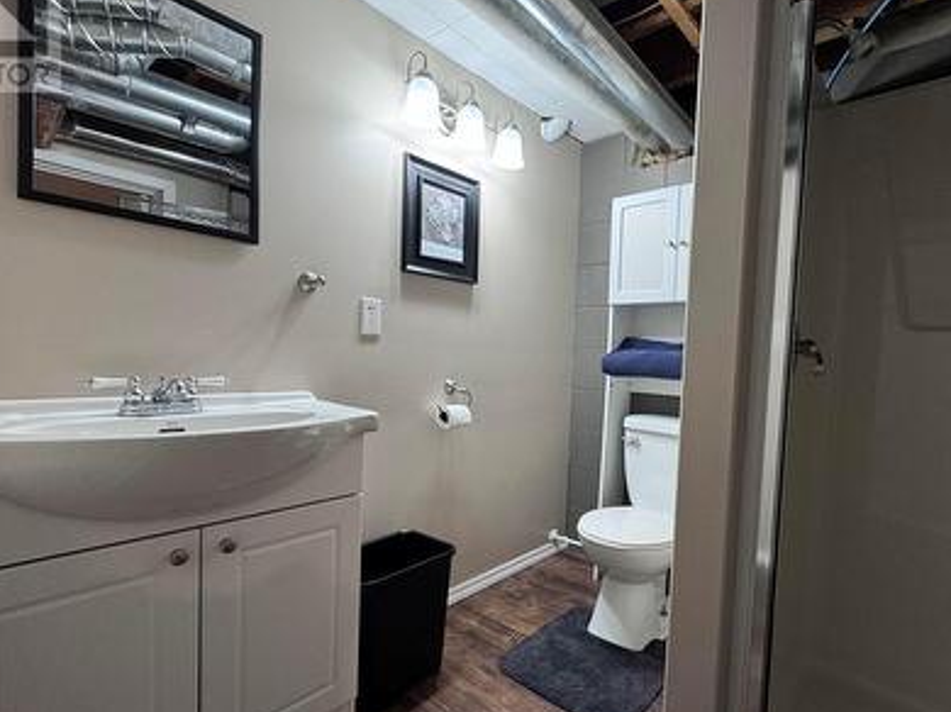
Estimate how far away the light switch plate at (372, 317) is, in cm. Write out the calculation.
Edges: (371, 296), (370, 339)
Actual size: about 14.5 cm
Apparent size = sqrt((371 - 370)^2 + (339 - 296)^2) = 43 px
Focal length: about 490 px
Depth = focal length * actual size / apparent size = 490 * 14.5 / 43 = 165.2 cm
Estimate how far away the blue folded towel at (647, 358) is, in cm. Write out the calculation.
Edges: (603, 356), (683, 359)
Actual size: about 32.5 cm
Apparent size = sqrt((683 - 603)^2 + (359 - 356)^2) = 80 px
Depth = focal length * actual size / apparent size = 490 * 32.5 / 80 = 199.1 cm
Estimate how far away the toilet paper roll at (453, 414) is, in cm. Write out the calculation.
Edges: (434, 416), (473, 416)
Actual size: about 14.7 cm
Apparent size = 473 - 434 = 39 px
Depth = focal length * actual size / apparent size = 490 * 14.7 / 39 = 184.7 cm
